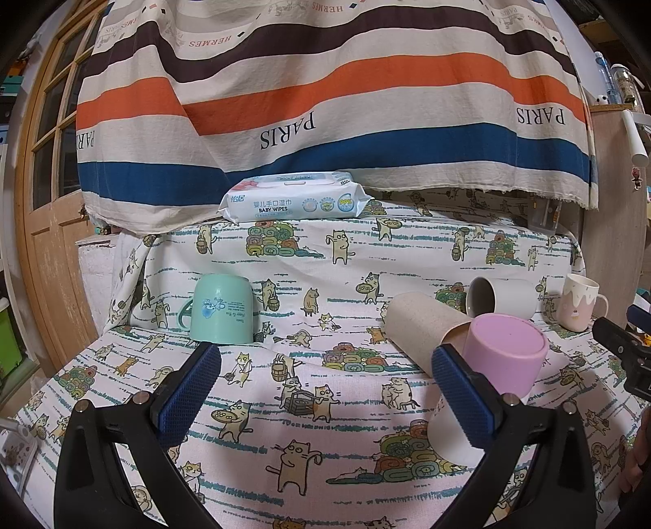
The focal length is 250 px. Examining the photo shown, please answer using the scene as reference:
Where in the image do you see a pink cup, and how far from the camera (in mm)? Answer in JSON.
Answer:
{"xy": [505, 356], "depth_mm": 112}

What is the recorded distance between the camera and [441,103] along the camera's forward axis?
0.311 m

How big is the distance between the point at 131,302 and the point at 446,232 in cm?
52.5

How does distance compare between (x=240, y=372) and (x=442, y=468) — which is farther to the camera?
(x=240, y=372)

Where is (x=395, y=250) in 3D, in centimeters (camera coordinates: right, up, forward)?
(10.4, 3.1, 35.6)

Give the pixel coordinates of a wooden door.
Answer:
[45, 204]

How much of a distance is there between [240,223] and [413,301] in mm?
258

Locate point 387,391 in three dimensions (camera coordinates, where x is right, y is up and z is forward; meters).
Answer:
(0.062, -0.117, 0.219)

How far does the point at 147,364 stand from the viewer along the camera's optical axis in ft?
0.796

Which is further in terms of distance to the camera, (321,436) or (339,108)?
(339,108)

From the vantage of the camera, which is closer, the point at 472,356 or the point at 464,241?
the point at 472,356

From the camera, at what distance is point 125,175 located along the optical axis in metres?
0.279

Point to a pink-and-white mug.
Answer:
[580,301]

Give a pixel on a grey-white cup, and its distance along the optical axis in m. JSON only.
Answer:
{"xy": [503, 298], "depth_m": 0.291}

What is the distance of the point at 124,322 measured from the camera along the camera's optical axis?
321 mm

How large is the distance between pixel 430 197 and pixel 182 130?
48.7 cm

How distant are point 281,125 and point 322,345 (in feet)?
1.216

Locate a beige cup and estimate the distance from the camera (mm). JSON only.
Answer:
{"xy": [423, 326], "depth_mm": 243}

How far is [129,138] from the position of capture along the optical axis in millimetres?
258

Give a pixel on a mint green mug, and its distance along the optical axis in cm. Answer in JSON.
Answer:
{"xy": [222, 311], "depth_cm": 28.7}

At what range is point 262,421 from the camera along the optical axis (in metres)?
0.189

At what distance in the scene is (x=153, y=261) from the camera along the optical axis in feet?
1.055

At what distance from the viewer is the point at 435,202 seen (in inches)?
19.12
